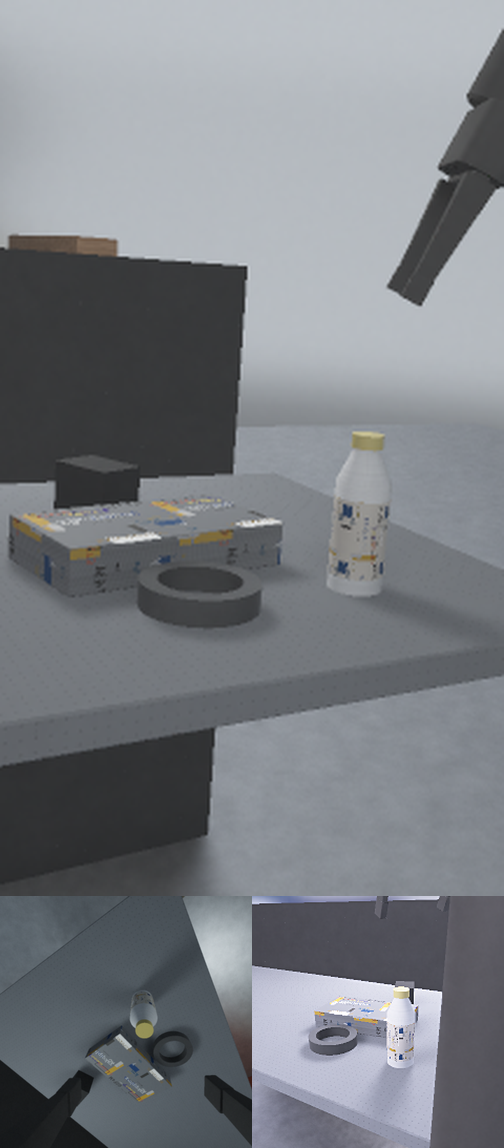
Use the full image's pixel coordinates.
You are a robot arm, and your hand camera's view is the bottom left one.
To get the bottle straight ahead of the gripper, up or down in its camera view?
up
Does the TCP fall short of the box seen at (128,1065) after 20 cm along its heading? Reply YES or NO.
YES.
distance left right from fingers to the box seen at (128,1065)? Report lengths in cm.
1.5 left
